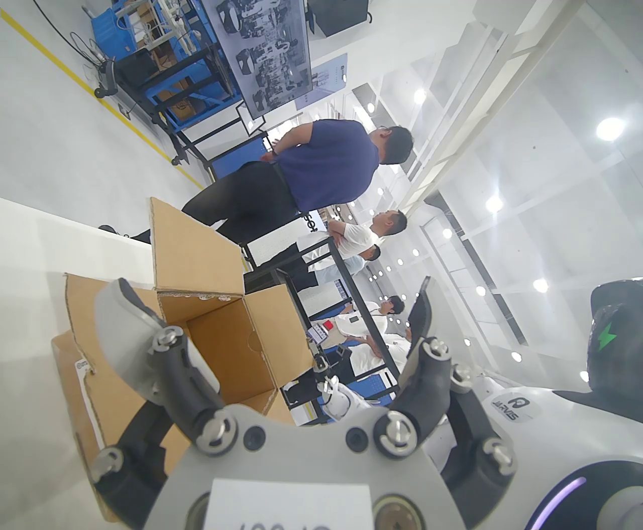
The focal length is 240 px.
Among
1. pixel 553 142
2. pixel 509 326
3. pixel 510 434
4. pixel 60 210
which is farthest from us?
pixel 509 326

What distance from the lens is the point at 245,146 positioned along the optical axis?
359.0 cm

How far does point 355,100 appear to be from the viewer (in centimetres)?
499.5

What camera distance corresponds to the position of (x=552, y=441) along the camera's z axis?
0.315 meters

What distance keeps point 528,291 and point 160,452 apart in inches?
252.80

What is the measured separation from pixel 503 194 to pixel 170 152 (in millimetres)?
5660

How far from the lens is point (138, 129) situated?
6.706 ft

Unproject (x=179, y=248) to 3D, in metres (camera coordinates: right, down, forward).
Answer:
(-0.177, -0.029, 0.329)

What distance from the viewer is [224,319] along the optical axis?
22.13 inches

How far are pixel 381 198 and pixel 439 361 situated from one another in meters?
6.851

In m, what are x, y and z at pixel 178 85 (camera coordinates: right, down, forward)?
(-1.346, -1.929, 2.401)

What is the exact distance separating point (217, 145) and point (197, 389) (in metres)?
3.968

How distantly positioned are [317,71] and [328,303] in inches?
120.98

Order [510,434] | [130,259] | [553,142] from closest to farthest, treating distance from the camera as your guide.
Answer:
[510,434]
[130,259]
[553,142]

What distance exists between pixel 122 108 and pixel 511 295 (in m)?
7.004

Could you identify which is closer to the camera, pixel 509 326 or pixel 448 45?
pixel 448 45

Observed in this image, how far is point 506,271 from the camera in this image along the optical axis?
4981mm

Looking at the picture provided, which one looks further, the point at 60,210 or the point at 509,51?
the point at 509,51

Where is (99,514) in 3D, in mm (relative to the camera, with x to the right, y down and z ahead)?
(-240, 282, 237)

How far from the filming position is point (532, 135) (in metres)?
3.769

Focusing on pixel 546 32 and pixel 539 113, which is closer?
pixel 546 32

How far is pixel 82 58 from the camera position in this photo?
1.551 metres

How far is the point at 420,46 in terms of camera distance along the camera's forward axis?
3343mm
